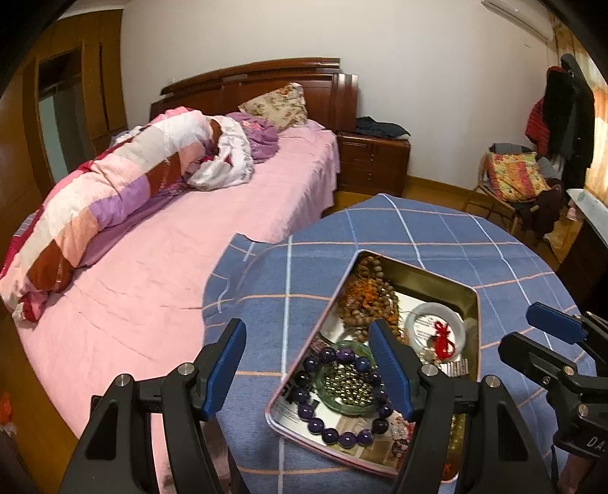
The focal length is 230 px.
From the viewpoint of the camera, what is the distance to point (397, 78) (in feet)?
4.416

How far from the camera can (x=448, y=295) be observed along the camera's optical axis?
0.229 m

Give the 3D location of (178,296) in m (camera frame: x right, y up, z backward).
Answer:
(-0.268, -0.072, -0.438)

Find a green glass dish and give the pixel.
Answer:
[344,402]

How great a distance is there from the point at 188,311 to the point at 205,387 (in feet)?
1.314

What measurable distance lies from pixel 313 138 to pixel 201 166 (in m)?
0.846

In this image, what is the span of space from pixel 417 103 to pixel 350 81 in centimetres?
60.5

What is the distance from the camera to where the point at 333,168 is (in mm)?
1344

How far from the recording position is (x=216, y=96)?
60.32 inches

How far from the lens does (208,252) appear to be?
543mm

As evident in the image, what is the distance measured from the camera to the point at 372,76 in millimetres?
1392

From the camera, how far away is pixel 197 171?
0.793m

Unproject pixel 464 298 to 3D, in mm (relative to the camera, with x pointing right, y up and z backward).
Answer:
(178, -41, -217)

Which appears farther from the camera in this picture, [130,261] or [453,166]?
[453,166]

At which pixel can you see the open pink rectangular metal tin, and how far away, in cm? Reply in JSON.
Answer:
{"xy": [469, 294], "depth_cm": 21.0}

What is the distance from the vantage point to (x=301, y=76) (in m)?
1.370

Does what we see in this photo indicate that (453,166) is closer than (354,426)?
No

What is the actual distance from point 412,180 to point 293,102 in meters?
1.262
